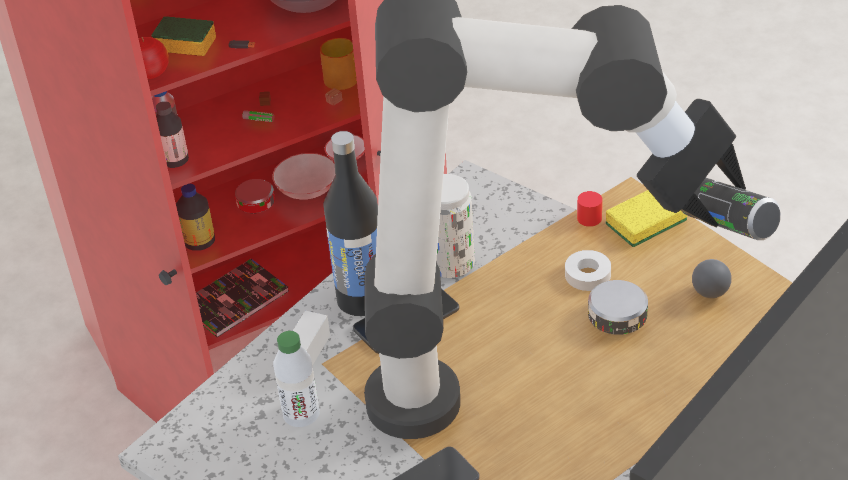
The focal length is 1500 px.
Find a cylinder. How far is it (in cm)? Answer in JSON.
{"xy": [589, 208], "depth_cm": 229.3}
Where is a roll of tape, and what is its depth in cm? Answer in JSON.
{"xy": [587, 262], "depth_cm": 224.1}
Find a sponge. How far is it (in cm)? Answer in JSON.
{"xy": [641, 219], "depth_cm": 228.0}
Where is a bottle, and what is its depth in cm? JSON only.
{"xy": [350, 226], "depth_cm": 208.6}
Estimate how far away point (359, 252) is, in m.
2.12
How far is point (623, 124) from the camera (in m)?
1.69
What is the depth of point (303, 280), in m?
3.47
